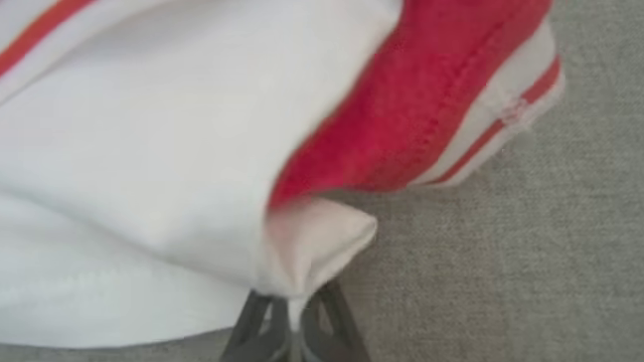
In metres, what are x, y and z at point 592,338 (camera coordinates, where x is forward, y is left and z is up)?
(0.102, -0.057, -0.033)

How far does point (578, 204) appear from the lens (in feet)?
0.394

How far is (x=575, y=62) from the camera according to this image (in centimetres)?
14.8

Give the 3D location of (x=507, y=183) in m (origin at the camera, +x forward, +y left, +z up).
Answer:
(0.125, -0.047, -0.001)

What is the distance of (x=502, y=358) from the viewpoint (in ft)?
0.334

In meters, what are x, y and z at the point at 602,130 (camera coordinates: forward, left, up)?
(0.132, -0.074, 0.013)

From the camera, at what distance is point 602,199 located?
12.0cm

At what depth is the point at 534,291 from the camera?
109mm

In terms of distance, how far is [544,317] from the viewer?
10.6 cm

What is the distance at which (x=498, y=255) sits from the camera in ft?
0.376

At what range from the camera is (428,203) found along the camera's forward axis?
12.4cm

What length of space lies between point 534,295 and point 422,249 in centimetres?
2.6

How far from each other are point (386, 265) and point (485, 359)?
1.17 inches

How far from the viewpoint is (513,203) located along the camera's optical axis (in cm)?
12.2
